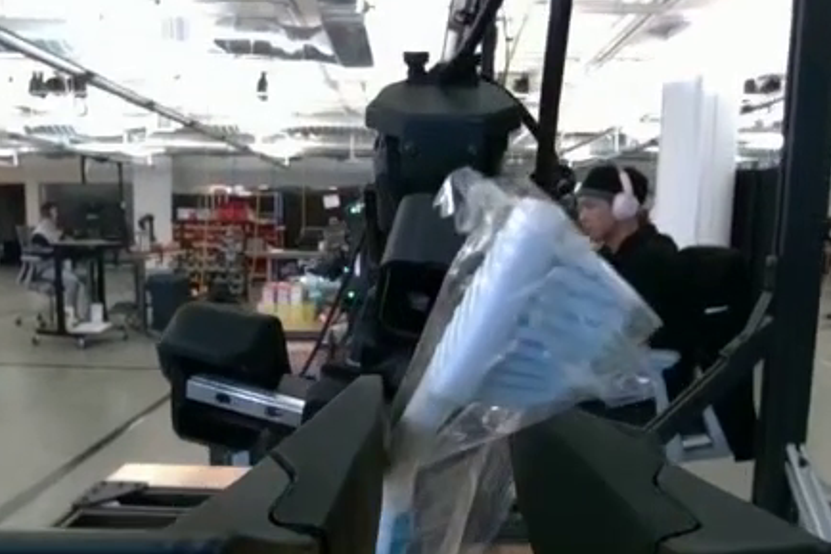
Question: how far left-right is the wrapper relative to the hand
Use millimetres. Roughly is fine.
Answer: 11 to the right

Question: Does pointing the jaws straight at the wrapper require an upward or a downward shift in the gripper camera image?
Answer: up

